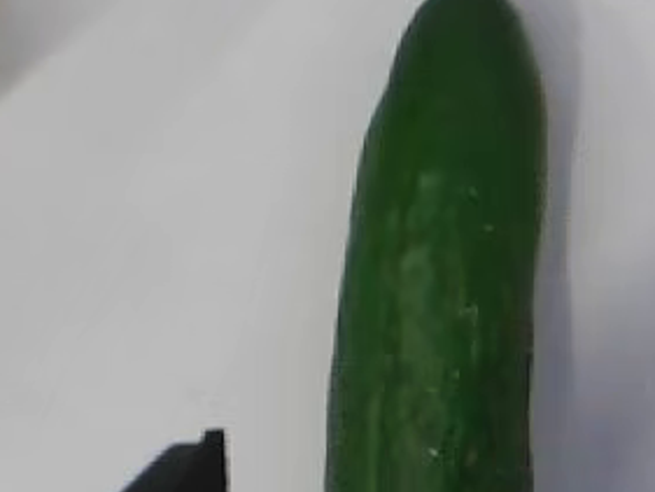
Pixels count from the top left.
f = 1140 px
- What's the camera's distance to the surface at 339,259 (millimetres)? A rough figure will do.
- 274 mm
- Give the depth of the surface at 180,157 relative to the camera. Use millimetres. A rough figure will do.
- 272 mm
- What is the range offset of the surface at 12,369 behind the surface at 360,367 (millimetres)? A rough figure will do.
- 40 mm
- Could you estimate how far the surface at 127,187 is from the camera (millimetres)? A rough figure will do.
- 270 mm
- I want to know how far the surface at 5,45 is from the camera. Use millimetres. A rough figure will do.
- 269 mm
